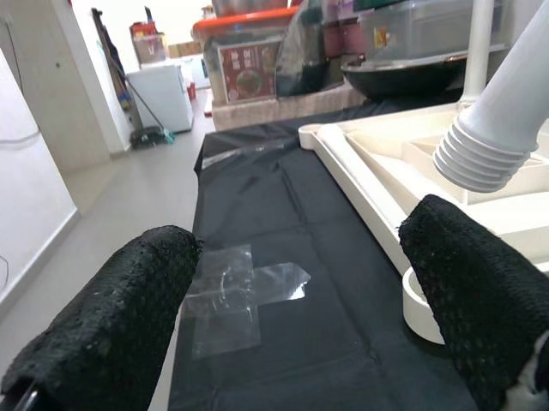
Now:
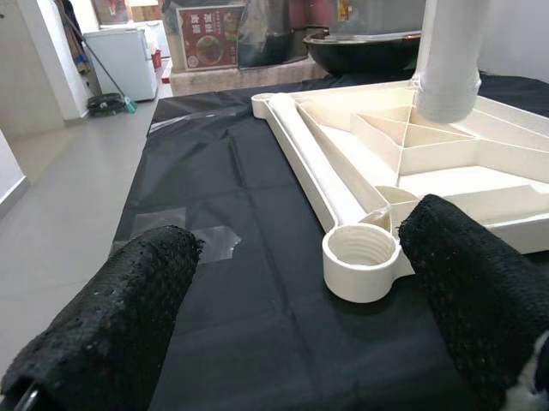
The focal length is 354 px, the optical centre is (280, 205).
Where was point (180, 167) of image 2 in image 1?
[238, 202]
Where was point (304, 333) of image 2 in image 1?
[393, 378]
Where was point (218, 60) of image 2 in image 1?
[257, 92]
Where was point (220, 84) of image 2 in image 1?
[259, 115]
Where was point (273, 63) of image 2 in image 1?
[310, 92]
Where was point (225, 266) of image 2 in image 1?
[299, 306]
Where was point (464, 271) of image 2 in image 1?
on the gripper
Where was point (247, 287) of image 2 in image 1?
[325, 327]
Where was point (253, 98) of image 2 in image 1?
[300, 129]
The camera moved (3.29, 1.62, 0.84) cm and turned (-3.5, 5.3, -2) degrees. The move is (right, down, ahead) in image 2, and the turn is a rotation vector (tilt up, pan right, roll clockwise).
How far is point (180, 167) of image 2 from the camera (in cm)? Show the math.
Same point in image 1: (238, 202)
Lens distortion: small
Without the rotation = (238, 202) rotated by (3.5, -5.3, 2) degrees = (205, 178)
Parallax in x = 205 - 180 = 25 px
Pixels from centre = 205 - 280 = -75 px
Depth = (focal length * move right - pixels from centre * move ahead) / parallax = (354 * 3.29 - (-75) * 0.84) / 25 = (1164.66 - (-63)) / 25 = 1227.66 / 25 = 49.1 cm
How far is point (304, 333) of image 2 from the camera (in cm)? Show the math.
Same point in image 1: (393, 378)
Lens distortion: small
Without the rotation = (393, 378) rotated by (3.5, -5.3, 2) degrees = (350, 351)
Parallax in x = 350 - 304 = 46 px
Pixels from centre = 350 - 280 = 70 px
Depth = (focal length * move right - pixels from centre * move ahead) / parallax = (354 * 3.29 - 70 * 0.84) / 46 = (1164.66 - 58.8) / 46 = 1105.86 / 46 = 24.0 cm
